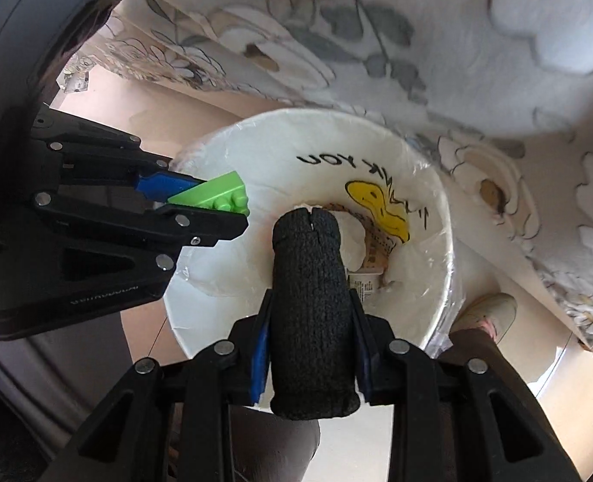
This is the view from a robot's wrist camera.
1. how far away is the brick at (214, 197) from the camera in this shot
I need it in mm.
134 mm from the camera.
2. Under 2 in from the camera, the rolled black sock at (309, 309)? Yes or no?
no
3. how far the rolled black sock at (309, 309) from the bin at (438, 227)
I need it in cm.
12.9 cm or so.
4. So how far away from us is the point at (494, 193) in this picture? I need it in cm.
Close to 12.5 cm.
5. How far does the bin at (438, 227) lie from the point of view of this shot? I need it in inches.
I'd estimate 6.7 in.
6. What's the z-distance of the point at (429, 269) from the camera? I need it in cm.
About 18.1 cm.
